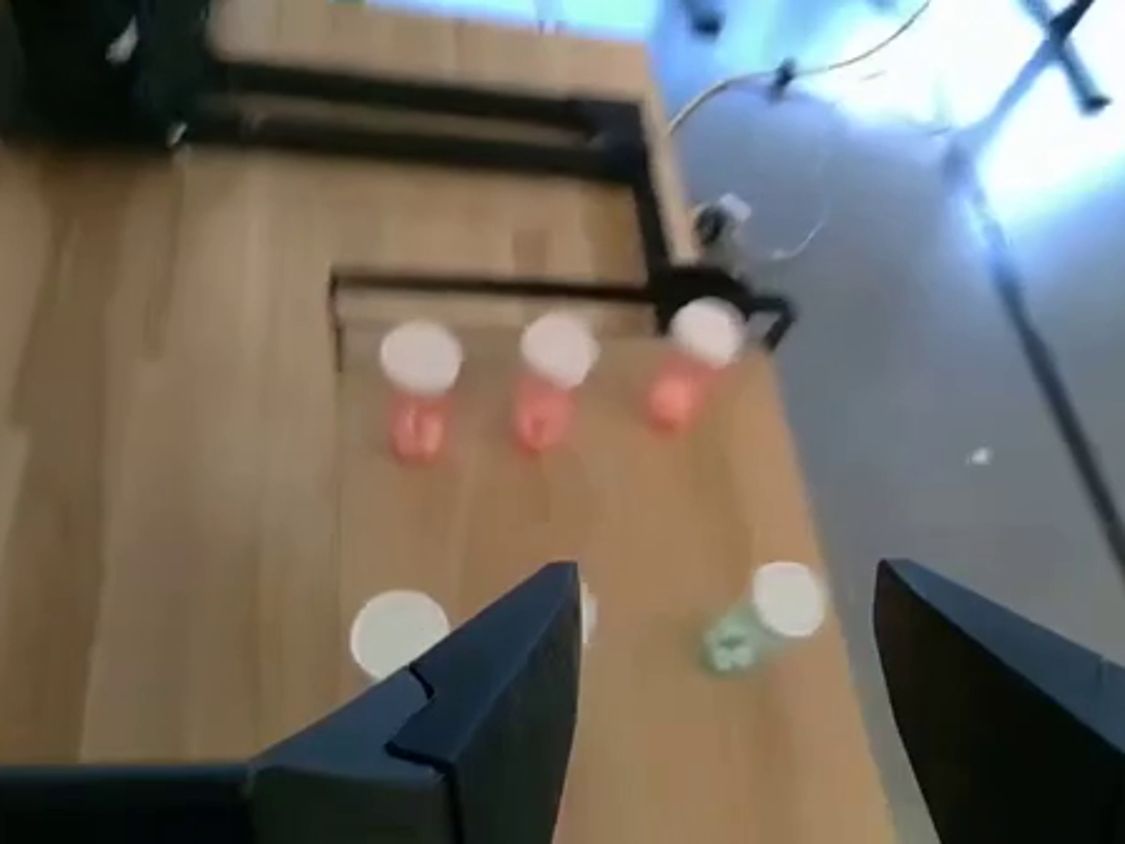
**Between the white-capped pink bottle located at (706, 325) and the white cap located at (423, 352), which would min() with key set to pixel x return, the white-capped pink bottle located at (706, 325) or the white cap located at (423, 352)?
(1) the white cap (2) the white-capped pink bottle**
(1)

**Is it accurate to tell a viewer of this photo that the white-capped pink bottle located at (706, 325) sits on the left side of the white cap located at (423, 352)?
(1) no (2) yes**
(1)

